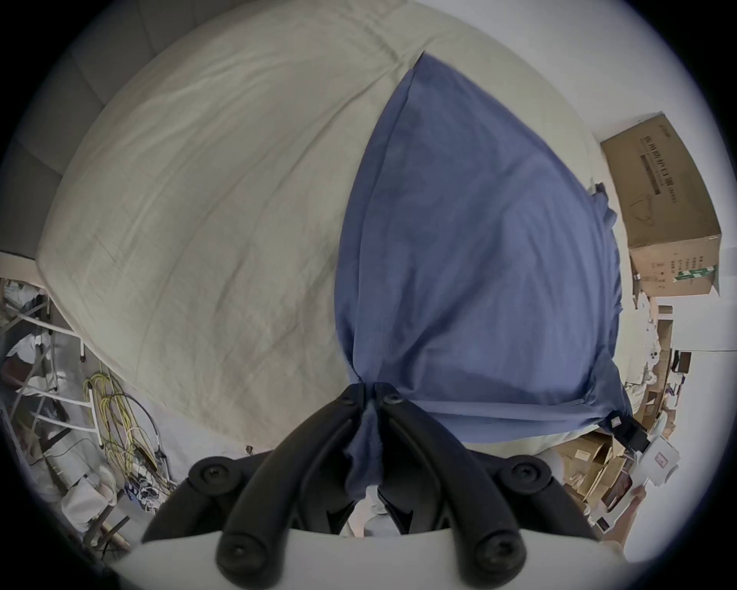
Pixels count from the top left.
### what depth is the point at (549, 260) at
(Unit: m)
approx. 0.181 m

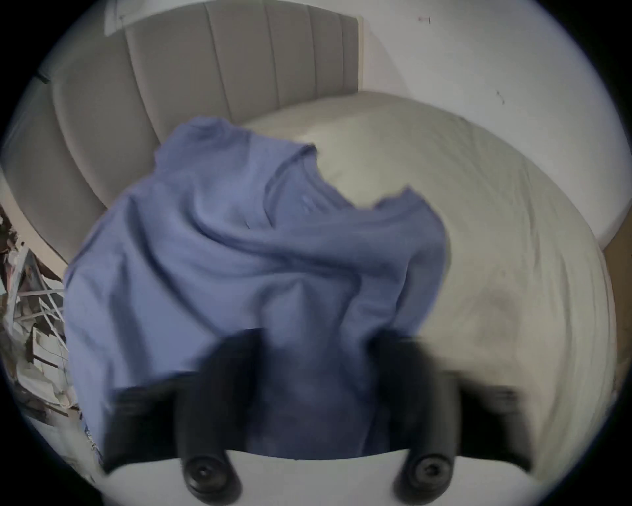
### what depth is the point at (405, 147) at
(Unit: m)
approx. 0.326 m

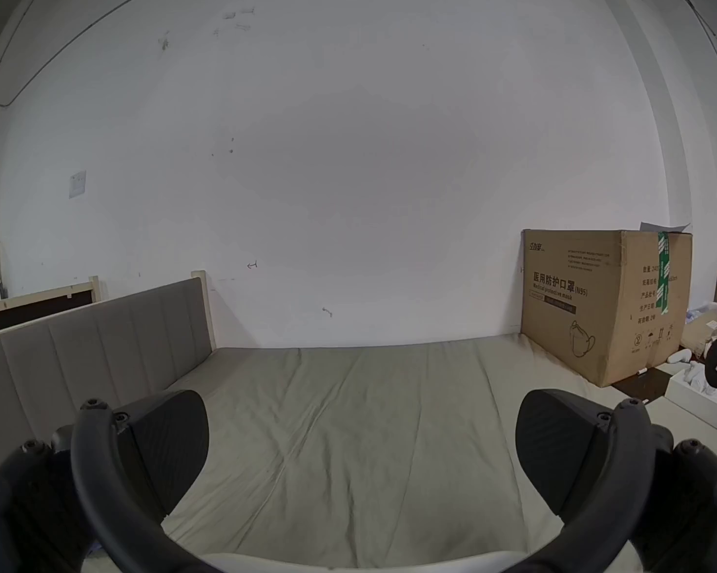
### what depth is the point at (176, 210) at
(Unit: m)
approx. 1.146 m

